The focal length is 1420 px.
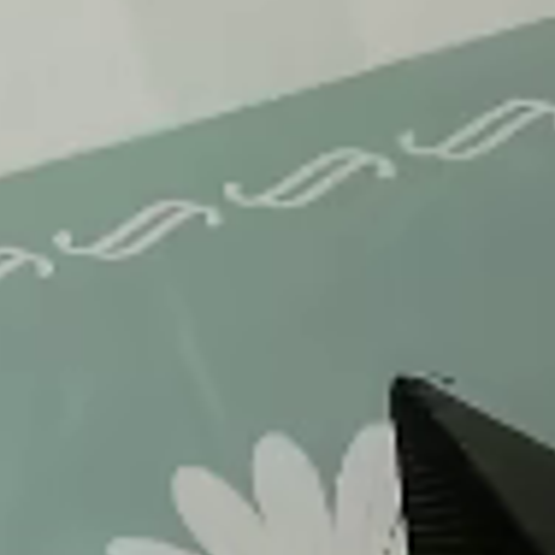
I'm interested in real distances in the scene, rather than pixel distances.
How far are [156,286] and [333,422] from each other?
0.047m

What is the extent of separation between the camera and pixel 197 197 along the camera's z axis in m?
0.276

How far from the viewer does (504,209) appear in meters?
0.283

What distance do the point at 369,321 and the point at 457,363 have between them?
0.020 meters

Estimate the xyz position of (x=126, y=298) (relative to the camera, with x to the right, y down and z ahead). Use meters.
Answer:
(-0.030, 0.004, 0.282)

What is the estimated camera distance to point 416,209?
281 mm

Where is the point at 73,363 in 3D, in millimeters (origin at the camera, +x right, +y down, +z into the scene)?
(-41, 17, 286)

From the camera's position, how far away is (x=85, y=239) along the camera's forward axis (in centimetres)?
27.7

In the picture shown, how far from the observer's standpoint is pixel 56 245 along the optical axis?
0.907 ft

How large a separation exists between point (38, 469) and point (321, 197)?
8.2 centimetres

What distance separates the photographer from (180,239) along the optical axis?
0.914 feet

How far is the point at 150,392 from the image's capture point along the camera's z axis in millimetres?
290

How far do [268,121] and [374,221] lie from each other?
0.097 feet

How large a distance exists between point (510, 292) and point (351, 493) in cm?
5.4

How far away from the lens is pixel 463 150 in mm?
278

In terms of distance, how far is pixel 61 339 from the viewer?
28.4cm

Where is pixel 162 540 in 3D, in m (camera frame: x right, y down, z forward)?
(-0.024, 0.056, 0.303)

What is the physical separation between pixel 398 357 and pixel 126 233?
0.200ft
